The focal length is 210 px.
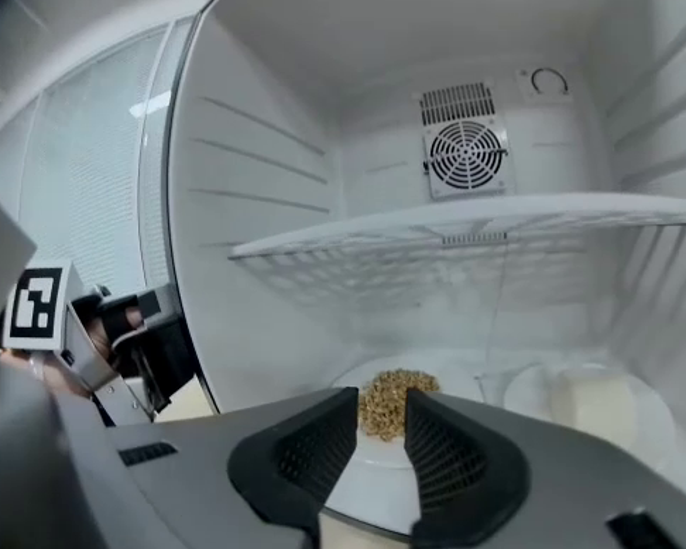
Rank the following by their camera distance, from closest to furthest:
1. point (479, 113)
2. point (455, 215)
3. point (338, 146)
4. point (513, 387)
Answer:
point (455, 215), point (513, 387), point (479, 113), point (338, 146)

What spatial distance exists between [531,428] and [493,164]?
241 mm

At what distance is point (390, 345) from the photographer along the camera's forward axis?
286 mm

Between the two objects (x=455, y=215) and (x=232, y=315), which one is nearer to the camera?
(x=455, y=215)

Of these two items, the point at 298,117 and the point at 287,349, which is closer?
the point at 287,349

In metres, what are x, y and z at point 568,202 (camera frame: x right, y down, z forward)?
(0.081, -0.029, 0.051)

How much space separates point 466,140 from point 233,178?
0.233m

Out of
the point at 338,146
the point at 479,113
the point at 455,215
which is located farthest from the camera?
the point at 338,146

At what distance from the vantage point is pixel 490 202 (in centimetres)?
6.7

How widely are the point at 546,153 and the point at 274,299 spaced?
326 millimetres

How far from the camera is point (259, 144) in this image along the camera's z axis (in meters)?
0.189

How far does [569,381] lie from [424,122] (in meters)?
0.308

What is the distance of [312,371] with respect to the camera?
0.228m

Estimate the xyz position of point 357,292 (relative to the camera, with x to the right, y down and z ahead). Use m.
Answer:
(0.021, 0.026, 0.303)

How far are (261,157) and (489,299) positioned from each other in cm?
28.8

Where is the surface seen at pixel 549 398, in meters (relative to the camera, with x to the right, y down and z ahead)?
(0.169, 0.106, 0.110)

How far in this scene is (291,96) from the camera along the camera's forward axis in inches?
8.56

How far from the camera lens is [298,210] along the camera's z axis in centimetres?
23.5

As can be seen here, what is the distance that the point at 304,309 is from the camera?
0.231m

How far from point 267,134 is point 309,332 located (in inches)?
8.28

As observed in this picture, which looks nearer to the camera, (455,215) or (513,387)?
(455,215)

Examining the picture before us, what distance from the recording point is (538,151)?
0.157 m

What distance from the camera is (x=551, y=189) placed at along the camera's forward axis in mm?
157
